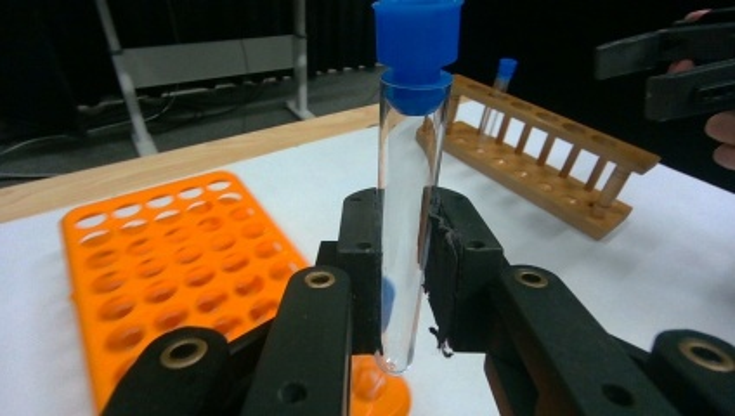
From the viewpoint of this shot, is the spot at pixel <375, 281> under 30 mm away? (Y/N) N
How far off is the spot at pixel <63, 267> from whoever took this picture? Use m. About 0.285 m from the camera.
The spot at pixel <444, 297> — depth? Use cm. The depth is 8.1 cm.
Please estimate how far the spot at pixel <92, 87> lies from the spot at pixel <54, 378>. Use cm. Just about 196.2 cm.
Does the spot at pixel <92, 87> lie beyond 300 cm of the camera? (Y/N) N
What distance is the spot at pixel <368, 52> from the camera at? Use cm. The depth is 257.7 cm.
